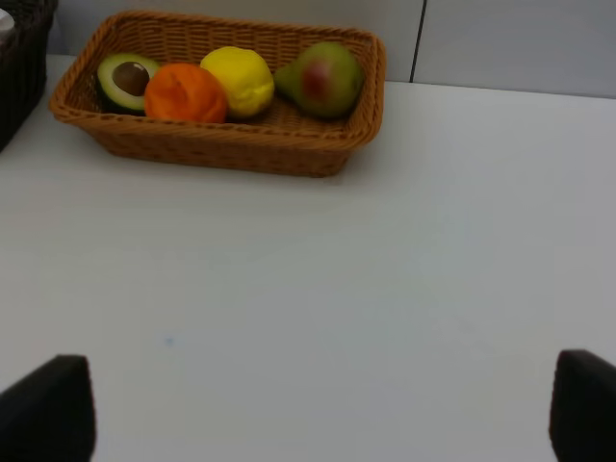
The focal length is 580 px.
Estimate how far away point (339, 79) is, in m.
0.541
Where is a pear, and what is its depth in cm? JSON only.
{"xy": [323, 81], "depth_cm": 54.3}
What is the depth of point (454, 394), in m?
0.382
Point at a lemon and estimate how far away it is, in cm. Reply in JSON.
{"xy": [243, 72], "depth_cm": 54.8}
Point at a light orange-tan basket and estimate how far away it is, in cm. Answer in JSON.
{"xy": [285, 141], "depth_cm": 47.1}
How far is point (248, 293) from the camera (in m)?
0.439
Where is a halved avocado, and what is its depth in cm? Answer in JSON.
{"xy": [125, 74], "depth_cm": 53.9}
